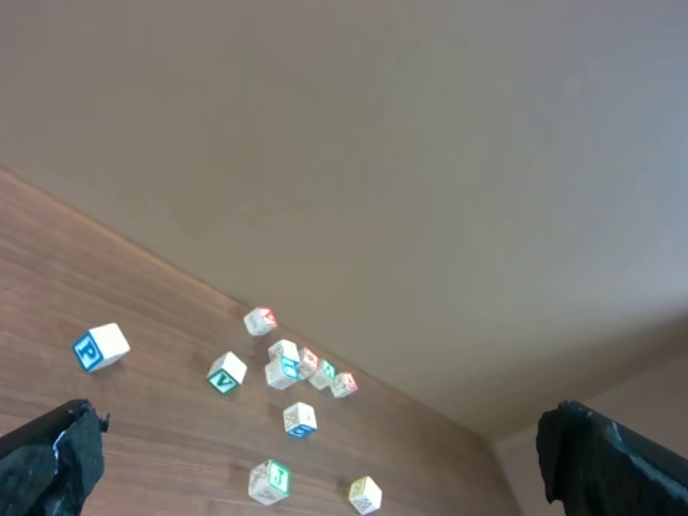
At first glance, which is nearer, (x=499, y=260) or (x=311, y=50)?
(x=311, y=50)

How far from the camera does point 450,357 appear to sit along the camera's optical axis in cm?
88.3

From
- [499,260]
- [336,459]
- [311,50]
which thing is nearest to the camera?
[311,50]

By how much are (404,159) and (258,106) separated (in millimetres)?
181

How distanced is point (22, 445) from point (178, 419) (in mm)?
424

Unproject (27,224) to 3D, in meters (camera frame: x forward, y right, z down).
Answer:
(0.444, -0.310, -0.033)

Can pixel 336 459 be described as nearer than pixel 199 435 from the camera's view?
No

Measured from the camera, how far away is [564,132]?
566mm

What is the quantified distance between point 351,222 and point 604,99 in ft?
1.07

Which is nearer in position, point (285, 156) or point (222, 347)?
point (285, 156)

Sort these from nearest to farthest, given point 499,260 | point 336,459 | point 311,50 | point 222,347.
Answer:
point 311,50
point 222,347
point 336,459
point 499,260

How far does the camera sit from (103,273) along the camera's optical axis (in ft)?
1.60

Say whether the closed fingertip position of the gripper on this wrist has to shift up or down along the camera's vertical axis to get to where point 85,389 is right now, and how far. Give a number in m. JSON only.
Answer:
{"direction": "down", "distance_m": 0.080}

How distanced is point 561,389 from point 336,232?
751mm

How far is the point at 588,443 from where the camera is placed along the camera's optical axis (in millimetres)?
85

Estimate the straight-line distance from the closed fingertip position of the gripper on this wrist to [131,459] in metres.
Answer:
0.37

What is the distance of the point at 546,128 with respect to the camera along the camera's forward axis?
0.56m

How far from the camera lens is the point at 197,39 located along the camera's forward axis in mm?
412

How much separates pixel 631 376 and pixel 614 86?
2.638 ft

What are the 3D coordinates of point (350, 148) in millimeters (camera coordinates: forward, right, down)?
(523, 7, -123)

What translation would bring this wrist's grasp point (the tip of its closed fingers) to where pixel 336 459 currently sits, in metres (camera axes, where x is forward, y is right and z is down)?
(0.536, -0.007, 0.240)

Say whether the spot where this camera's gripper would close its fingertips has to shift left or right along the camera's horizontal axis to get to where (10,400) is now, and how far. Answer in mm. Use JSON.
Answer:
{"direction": "left", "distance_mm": 248}

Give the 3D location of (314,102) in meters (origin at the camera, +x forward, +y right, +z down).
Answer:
(0.476, -0.030, -0.159)

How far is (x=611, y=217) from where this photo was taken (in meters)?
0.69

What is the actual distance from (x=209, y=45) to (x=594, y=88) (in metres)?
0.42

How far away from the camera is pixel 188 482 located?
426mm

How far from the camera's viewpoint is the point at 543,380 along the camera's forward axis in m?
1.02
